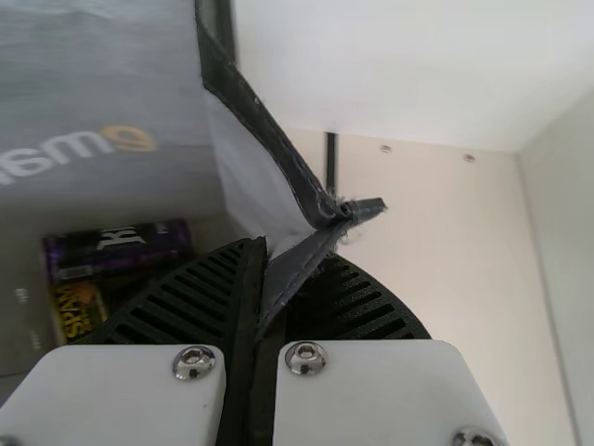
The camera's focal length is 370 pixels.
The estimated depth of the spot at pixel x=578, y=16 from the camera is 0.389 m.
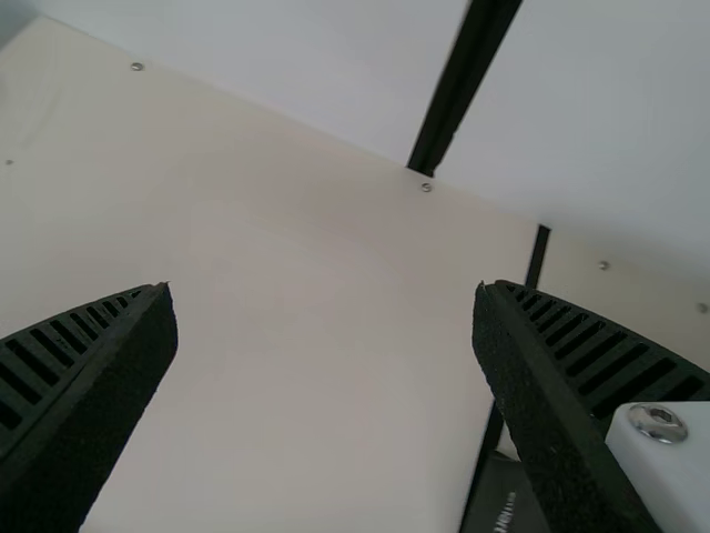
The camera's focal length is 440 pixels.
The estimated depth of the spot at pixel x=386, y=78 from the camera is 0.482 m.
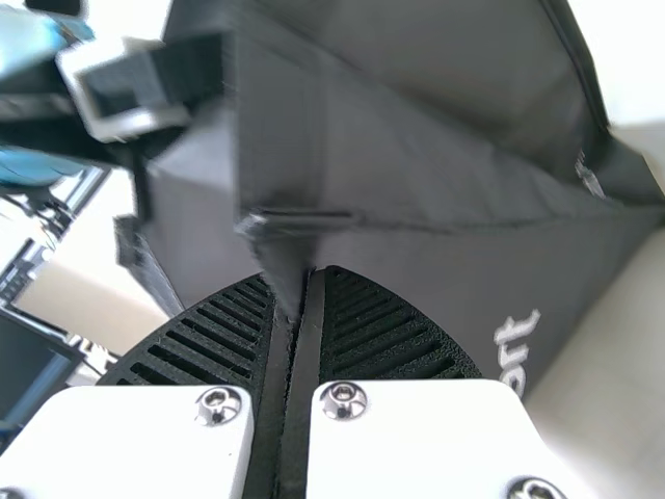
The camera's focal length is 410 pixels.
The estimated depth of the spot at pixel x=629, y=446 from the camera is 0.291 m.
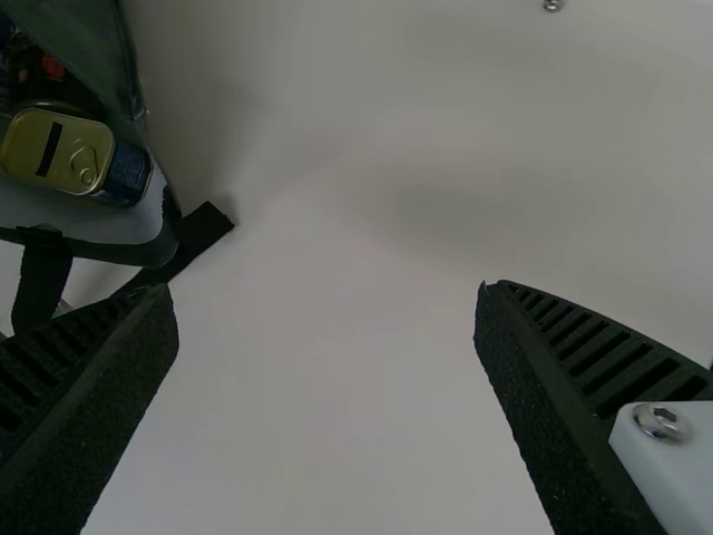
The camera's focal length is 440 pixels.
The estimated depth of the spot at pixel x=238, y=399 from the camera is 0.286 m.
